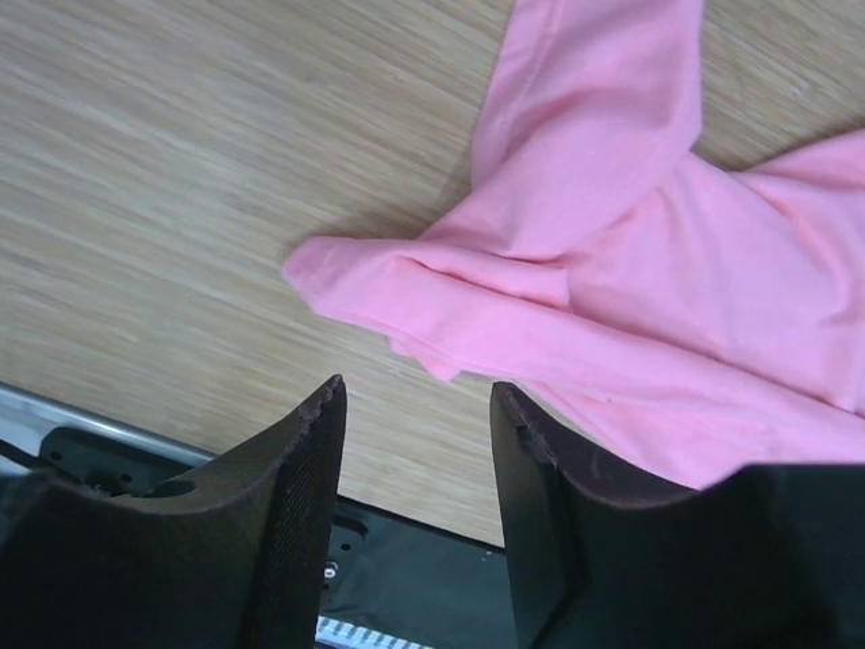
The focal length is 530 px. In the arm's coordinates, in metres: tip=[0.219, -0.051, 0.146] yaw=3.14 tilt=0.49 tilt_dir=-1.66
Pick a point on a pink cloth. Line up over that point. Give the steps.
Pink cloth: at (671, 296)
Spot straight below the gripper: (413, 277)
Gap right in the image ≈ 0.141 m
Gap up in the image ≈ -0.020 m
Image right, in the arm's axes = (cos(yaw), sin(yaw)) = (cos(3.14), sin(3.14)) = (-1.000, 0.002)
Image up, in the arm's axes = (-sin(yaw), cos(yaw)) = (-0.002, -1.000)
Move = gap right × image right + gap up × image up = 0.141 × (-1.000, 0.002) + (-0.020) × (-0.002, -1.000) = (-0.141, 0.020) m
Target = tip + move = (0.219, -0.051) + (-0.141, 0.020) = (0.078, -0.031) m
Distance to move = √((-0.141)² + 0.020²) = 0.142 m
Lined up already (within 0.02 m)? 0.142 ≥ 0.02, so no
